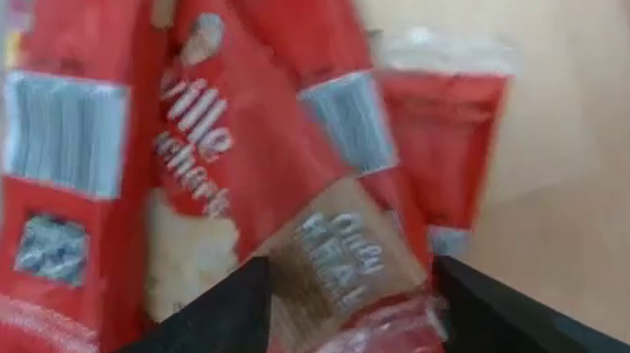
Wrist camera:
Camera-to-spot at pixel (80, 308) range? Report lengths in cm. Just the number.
11.0
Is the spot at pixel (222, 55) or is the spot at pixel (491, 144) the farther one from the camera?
spot at pixel (491, 144)
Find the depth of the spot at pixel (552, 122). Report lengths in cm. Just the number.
13.8
